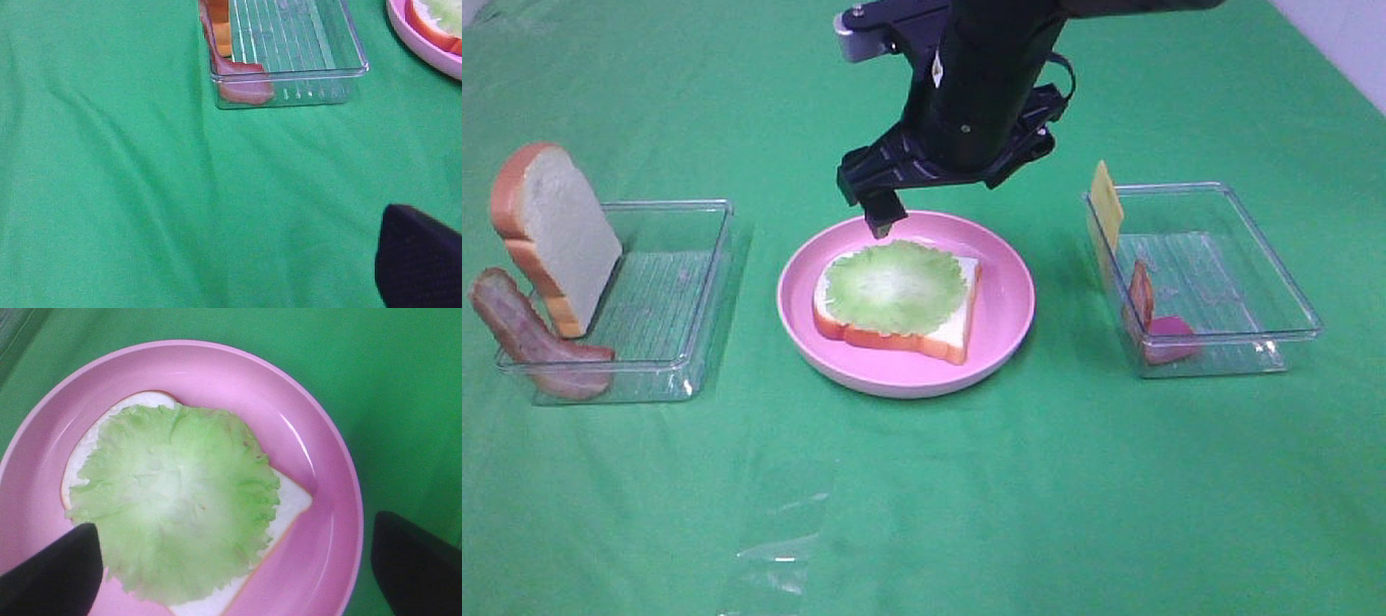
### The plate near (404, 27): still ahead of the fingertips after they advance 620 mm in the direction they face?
no

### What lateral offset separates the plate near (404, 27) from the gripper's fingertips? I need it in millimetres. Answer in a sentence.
That's 221 mm right.

